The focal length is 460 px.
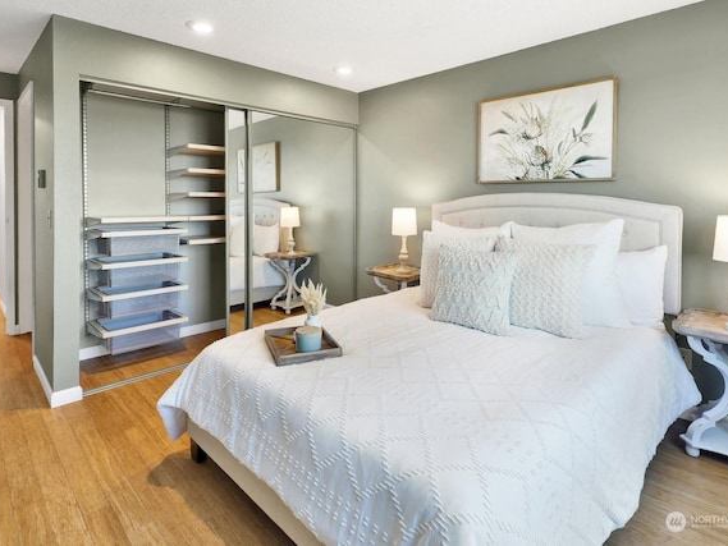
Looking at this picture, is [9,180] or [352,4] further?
[9,180]

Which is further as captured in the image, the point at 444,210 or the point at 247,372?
the point at 444,210

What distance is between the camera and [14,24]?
286 centimetres

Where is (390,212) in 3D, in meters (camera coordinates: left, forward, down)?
(-0.26, 4.48, -0.58)

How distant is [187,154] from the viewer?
12.7ft

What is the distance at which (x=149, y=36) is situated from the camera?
3.08 metres

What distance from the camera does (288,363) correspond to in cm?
191

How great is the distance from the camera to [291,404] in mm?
1621

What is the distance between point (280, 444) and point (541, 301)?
58.9 inches

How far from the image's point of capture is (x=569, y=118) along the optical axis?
10.3ft

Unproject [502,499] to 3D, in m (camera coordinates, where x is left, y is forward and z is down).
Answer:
(-0.35, 1.16, 0.57)

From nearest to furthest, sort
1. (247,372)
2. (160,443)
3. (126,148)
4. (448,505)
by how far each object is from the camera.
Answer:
1. (448,505)
2. (247,372)
3. (160,443)
4. (126,148)

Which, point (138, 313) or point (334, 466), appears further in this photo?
point (138, 313)

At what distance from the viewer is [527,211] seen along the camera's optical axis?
326cm

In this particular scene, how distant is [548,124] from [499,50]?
0.67 meters

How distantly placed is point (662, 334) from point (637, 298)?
0.76 feet

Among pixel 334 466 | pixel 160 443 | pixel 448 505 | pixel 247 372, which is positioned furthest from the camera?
pixel 160 443

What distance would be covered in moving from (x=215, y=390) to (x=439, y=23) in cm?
251

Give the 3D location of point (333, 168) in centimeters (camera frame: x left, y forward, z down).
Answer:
(30, 448, -102)

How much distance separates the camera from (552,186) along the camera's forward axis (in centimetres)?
329

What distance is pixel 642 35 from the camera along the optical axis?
9.27ft

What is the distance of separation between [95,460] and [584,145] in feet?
11.3

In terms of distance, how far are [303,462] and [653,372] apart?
1.66 meters
